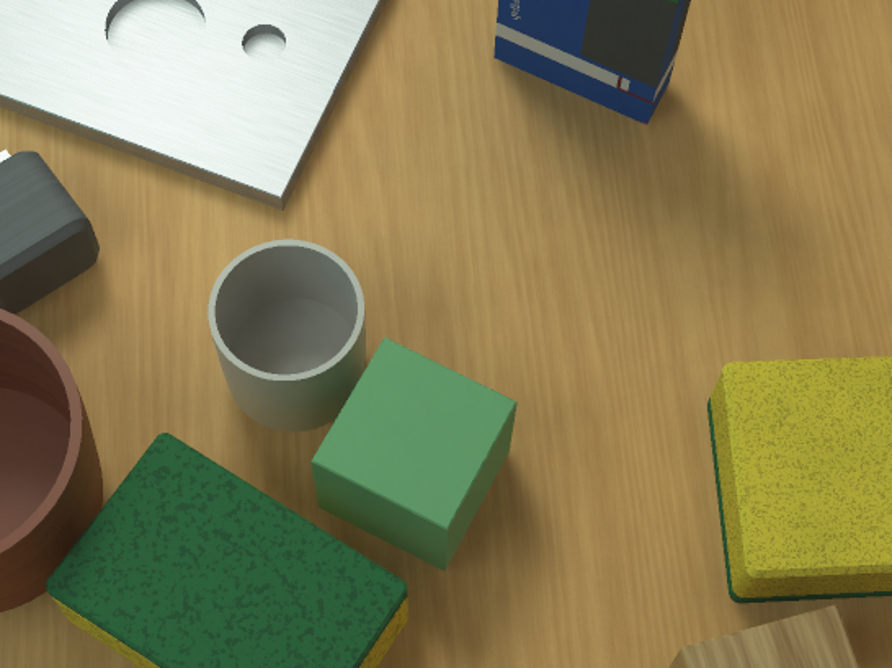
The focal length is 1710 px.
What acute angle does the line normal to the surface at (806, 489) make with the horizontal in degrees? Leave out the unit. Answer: 90
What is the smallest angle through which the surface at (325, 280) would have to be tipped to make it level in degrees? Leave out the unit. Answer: 89
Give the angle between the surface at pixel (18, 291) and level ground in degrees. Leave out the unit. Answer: 90
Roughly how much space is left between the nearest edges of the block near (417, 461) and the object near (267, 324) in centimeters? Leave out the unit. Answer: 0.7
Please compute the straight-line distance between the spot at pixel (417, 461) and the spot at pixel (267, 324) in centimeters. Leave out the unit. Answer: 8.8
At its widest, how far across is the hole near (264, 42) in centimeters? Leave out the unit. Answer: 1.6
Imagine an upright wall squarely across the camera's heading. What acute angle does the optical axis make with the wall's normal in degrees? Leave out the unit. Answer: 67
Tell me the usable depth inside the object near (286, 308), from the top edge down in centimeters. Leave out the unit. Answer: 3.9
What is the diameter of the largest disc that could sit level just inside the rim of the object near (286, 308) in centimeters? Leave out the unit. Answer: 4.4
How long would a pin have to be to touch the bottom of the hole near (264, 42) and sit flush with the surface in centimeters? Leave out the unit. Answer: 0.6
